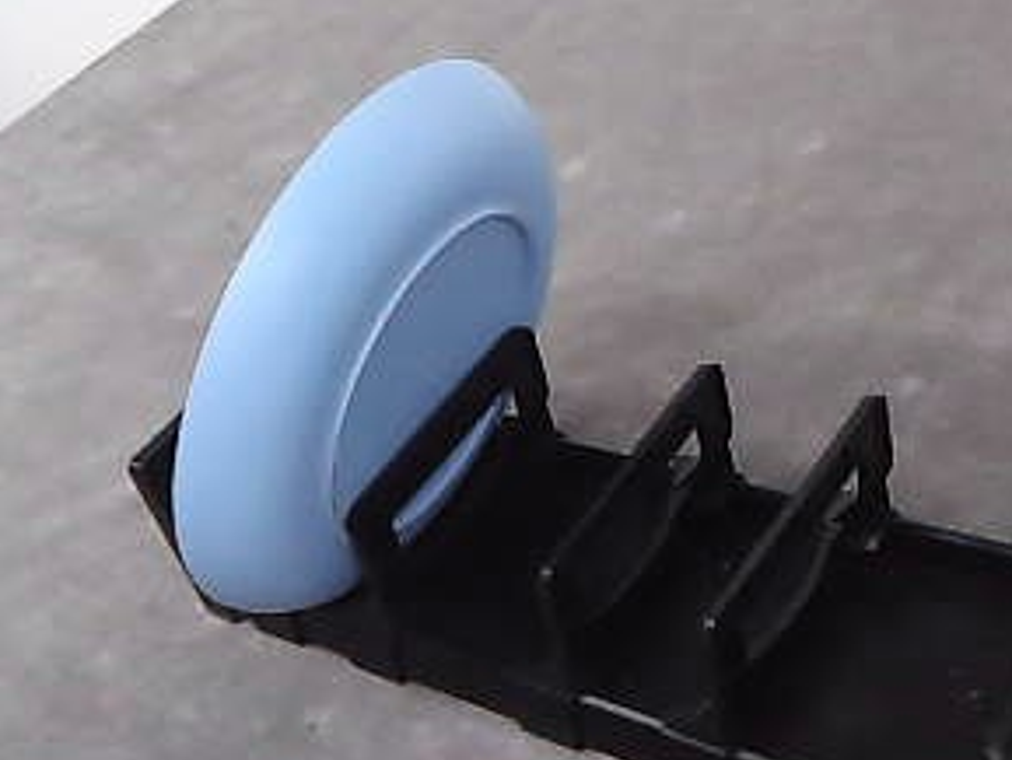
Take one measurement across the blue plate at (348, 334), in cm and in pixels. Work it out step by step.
Actual size: about 18.6 cm
Edges: (189, 570), (523, 99)
Apparent size = sqrt((523 - 189)^2 + (570 - 99)^2) = 577 px
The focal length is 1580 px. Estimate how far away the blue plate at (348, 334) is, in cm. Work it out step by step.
Distance from the camera = focal length * actual size / apparent size = 1580 * 18.6 / 577 = 50.9 cm
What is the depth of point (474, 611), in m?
0.56
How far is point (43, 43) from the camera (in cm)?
138.0
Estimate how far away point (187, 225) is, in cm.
85.7
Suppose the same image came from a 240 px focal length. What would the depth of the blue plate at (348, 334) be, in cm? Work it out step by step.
Distance from the camera = focal length * actual size / apparent size = 240 * 18.6 / 577 = 7.7 cm
